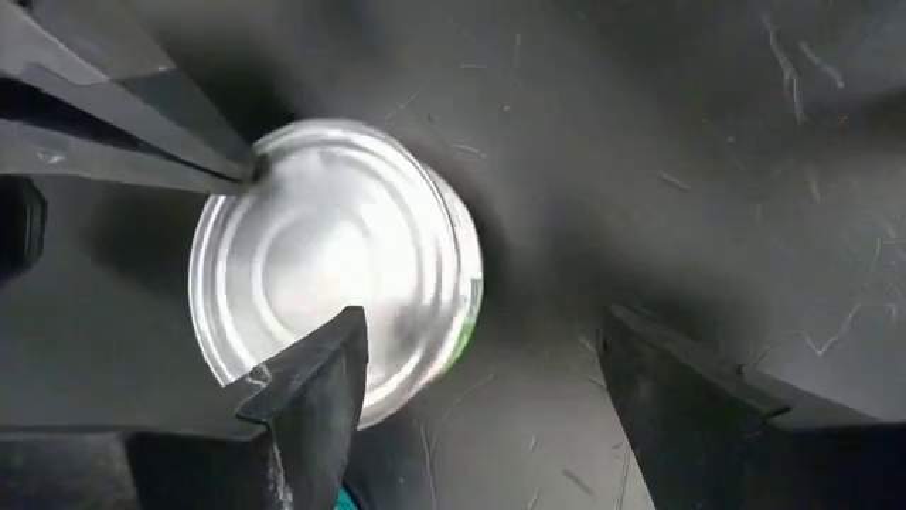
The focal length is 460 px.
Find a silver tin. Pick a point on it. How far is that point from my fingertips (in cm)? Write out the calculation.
Where the fingertips would meet: at (495, 331), depth ≈ 10.9 cm
Silver tin: at (347, 233), depth ≈ 13.5 cm
Forward = object depth − fingertip depth = 13.5 − 10.9 = 2.6 cm
Right of the fingertips ≈ -4.1 cm
Down from the fingertips ≈ -2.4 cm
Distance = √(forward² + right² + down²) = √(2.6² + (-4.1)² + (-2.4)²) = 5.4 cm
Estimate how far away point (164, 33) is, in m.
0.186
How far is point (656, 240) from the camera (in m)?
0.142
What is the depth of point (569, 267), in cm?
14.8
